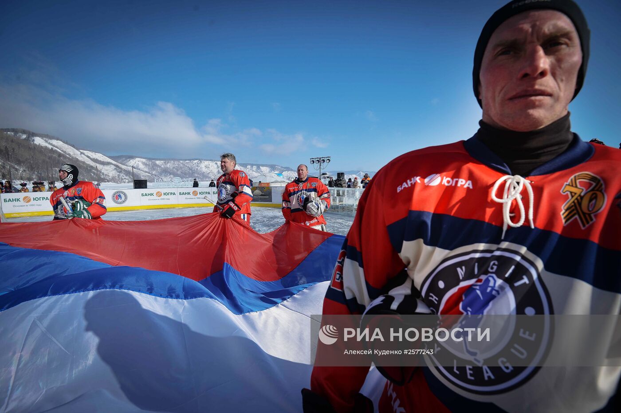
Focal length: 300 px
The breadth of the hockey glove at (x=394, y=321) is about 6.4 inches.
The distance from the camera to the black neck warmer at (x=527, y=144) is 19.2 inches.
